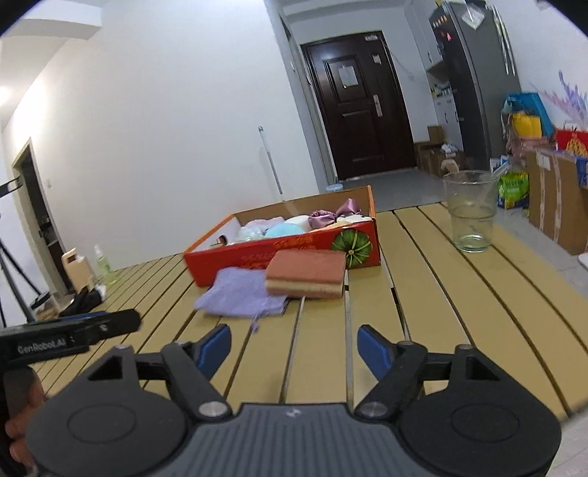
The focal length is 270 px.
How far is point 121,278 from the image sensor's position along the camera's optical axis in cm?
69.2

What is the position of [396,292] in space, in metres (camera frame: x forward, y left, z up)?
(0.313, -0.122, -0.032)

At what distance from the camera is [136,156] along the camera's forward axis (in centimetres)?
169.8

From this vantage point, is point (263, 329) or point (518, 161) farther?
point (518, 161)

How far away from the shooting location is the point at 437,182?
252.2 cm

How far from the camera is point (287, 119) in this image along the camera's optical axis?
1458mm

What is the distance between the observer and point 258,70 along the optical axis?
4.360 ft

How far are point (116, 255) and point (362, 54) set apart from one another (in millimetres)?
3869

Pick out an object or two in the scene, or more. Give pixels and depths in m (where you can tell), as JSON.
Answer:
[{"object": "light blue puff", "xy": [285, 230]}, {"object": "lilac knitted cloth", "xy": [241, 292], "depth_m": 0.365}, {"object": "orange-topped sponge", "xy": [307, 273], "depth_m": 0.330}, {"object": "clear glass cup", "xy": [470, 211]}, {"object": "red cardboard box", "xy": [251, 254], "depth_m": 0.409}, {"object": "green spray bottle", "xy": [103, 262], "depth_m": 0.650}]

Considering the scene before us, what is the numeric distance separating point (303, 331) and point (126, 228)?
90.48 inches

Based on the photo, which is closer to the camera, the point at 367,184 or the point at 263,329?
the point at 263,329

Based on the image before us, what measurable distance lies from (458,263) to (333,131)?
3.652 meters

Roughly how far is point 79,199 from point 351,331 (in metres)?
2.812

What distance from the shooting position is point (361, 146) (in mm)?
3483

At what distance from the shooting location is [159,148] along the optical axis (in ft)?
5.417

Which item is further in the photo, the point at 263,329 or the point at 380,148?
the point at 380,148

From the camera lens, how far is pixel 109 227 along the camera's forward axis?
6.722 ft

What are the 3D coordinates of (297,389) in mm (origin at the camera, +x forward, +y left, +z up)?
(224, -2, -109)
